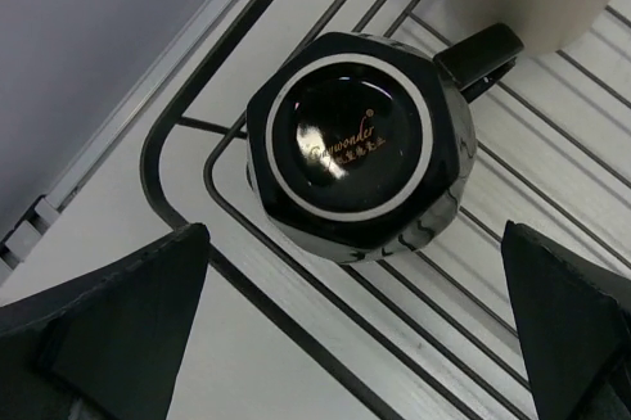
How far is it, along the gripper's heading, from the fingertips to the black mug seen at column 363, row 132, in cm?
About 2.1 cm.
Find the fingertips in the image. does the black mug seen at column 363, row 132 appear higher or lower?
Higher.
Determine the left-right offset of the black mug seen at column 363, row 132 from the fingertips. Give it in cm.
Right 0.4 cm.
